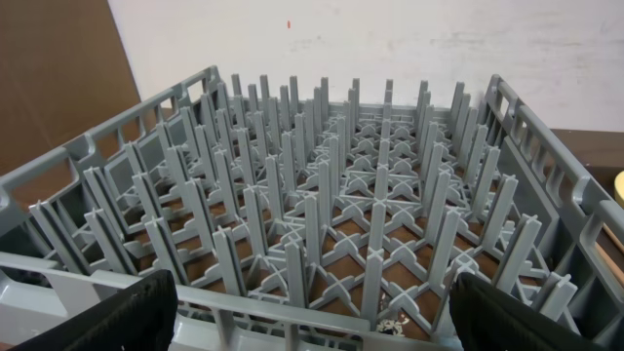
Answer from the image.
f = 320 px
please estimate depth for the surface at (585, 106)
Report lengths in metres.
Roughly 0.524 m
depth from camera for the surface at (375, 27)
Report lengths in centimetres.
Roughly 52.0 cm
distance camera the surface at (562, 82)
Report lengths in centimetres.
Roughly 51.1 cm
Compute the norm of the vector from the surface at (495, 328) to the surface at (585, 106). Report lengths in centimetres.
Roughly 62.8 cm
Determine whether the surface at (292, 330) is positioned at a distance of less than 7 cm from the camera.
No
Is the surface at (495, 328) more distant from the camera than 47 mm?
Yes
